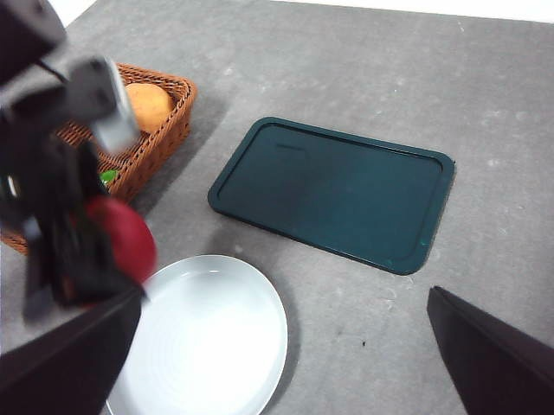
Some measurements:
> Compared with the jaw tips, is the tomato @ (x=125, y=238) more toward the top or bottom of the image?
Top
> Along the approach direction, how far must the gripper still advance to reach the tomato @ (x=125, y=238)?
14.2 cm
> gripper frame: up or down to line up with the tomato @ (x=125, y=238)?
Down
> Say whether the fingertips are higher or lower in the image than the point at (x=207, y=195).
Lower
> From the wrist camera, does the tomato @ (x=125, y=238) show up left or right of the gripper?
Left
